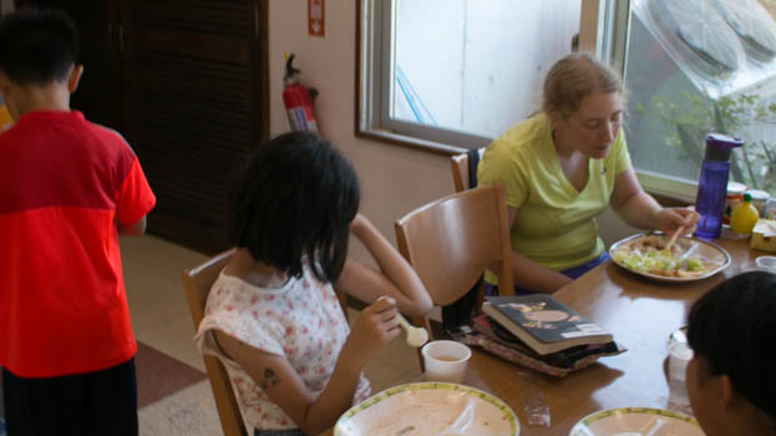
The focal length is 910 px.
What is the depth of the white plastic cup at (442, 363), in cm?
152.3
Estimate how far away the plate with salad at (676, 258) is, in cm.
211.7
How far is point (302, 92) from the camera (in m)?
3.438
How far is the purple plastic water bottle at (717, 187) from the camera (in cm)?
234.4
